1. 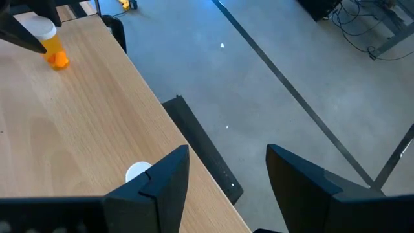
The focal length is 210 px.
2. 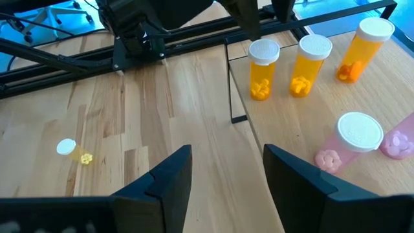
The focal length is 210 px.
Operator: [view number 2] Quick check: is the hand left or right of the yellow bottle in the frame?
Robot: left
